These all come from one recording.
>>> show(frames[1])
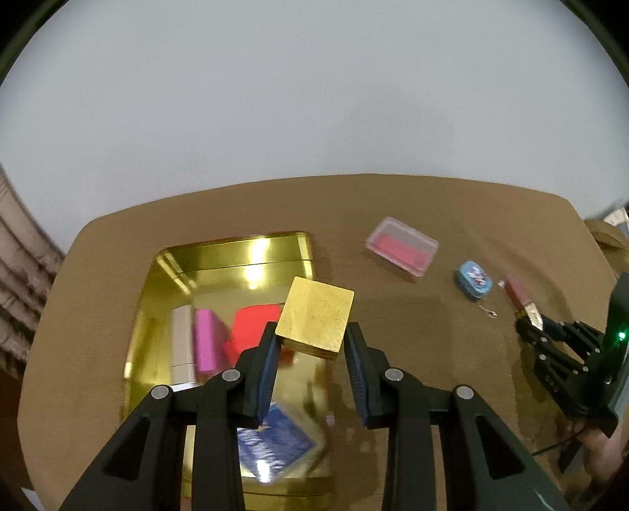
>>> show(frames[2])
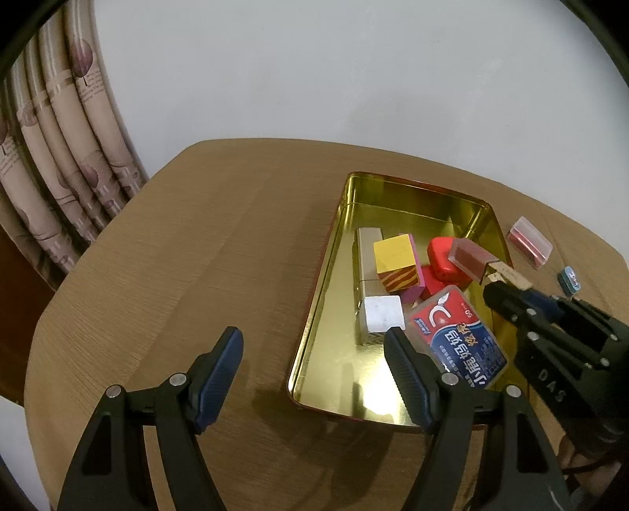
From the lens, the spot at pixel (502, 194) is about 30.1 centimetres away.
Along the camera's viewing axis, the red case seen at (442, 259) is 19.7 centimetres out.
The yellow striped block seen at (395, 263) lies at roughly 17.9 centimetres from the camera.
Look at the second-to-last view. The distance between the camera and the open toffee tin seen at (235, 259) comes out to 25.5 centimetres.
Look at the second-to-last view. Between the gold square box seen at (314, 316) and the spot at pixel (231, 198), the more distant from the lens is the spot at pixel (231, 198).
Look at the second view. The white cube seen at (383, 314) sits 17.6 centimetres from the camera.
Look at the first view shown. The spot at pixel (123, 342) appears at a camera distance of 21.3 centimetres.
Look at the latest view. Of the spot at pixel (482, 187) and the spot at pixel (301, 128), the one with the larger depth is the spot at pixel (301, 128).
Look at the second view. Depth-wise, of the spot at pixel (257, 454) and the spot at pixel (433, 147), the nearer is the spot at pixel (257, 454).
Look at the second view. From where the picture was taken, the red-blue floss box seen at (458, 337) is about 15.3 centimetres away.
